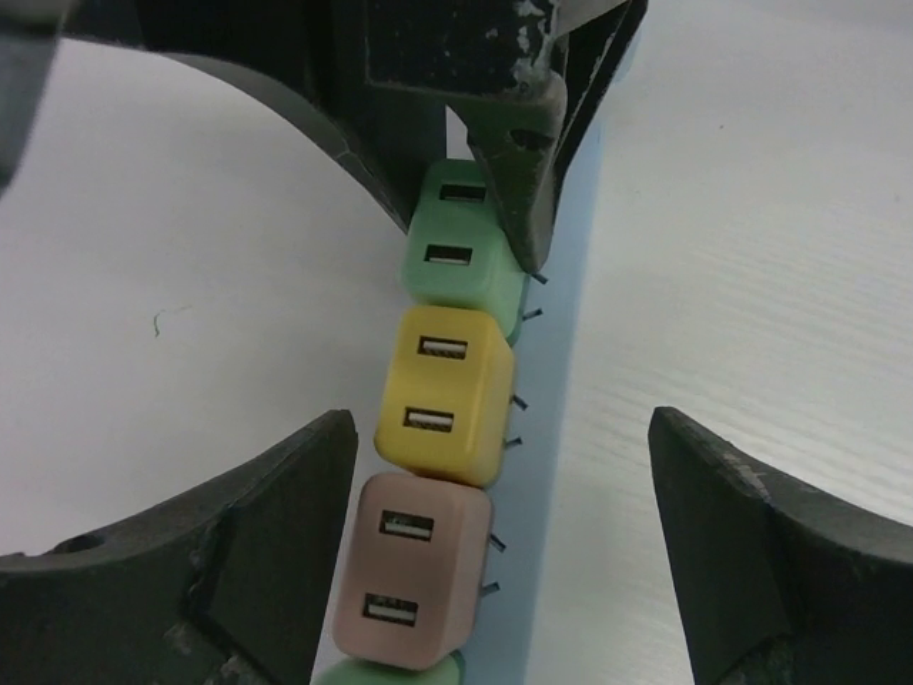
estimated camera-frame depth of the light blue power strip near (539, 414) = 0.217 m
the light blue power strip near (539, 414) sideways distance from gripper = 0.012 m right
